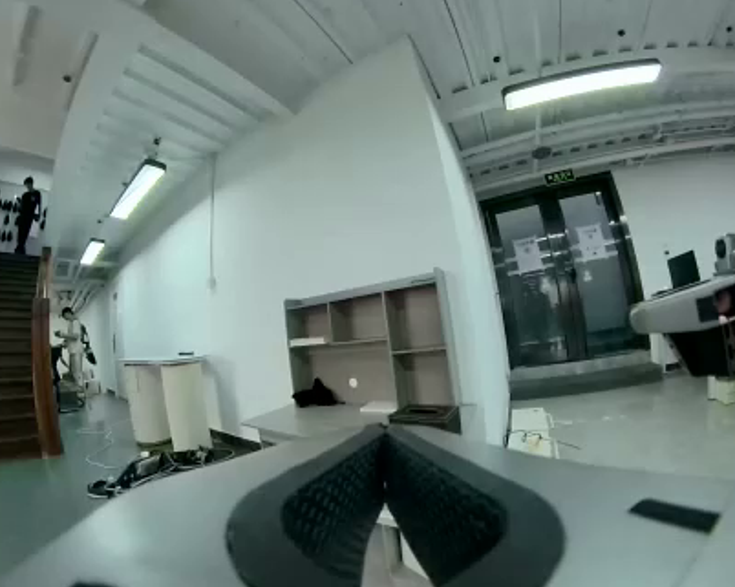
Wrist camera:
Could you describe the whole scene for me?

This is a wide-angle view of a white-walled indoor space with a grey desk and shelf unit against a wall, and dark double glass doors to the right. Stairs rise on the left with a dark figure near the top, and cables and black items lie on the floor nearby. Black gripper fingers with a textured inner surface reach in from the bottom over a grey surface.

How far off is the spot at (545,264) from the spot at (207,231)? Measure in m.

3.98 m.

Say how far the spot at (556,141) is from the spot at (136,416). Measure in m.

4.72 m.

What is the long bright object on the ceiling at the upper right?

A rectangular ceiling light.

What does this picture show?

It shows a robot gripper's view of a white-walled workspace with a shelved desk, glass double doors and a staircase.

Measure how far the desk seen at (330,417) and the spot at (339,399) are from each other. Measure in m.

0.26 m.

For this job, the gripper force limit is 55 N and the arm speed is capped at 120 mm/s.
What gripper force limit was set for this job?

The gripper force limit is 55 N.

